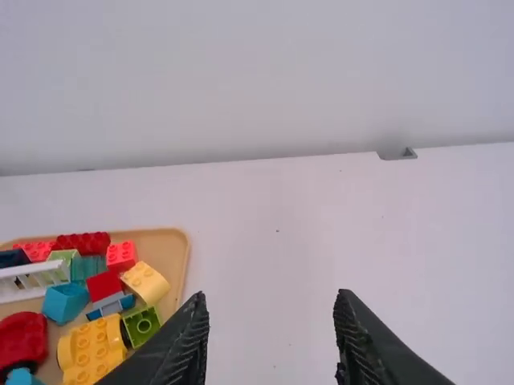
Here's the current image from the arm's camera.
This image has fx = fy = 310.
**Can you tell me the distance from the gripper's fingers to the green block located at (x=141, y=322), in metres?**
approximately 0.271 m

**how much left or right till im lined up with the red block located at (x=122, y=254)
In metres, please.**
0.175 m to the left

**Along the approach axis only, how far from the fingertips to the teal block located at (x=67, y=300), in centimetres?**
approximately 17.8 cm

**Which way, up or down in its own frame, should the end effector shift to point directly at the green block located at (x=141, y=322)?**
down

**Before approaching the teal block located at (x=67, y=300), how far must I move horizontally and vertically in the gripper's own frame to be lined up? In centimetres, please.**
21.0 cm to the left, 17.4 cm down

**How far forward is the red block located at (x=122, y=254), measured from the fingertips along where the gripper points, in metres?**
approximately 0.244 m

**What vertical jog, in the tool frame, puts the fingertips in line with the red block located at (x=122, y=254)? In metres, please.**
0.163 m down

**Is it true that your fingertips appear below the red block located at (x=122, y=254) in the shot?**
yes

